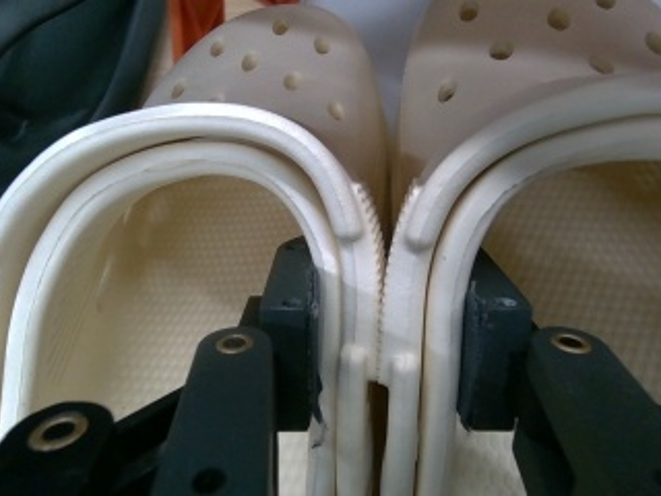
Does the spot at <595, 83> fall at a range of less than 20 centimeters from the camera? yes
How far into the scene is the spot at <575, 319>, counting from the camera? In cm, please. around 13.3 centimeters
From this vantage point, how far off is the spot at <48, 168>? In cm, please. around 9.0 centimeters
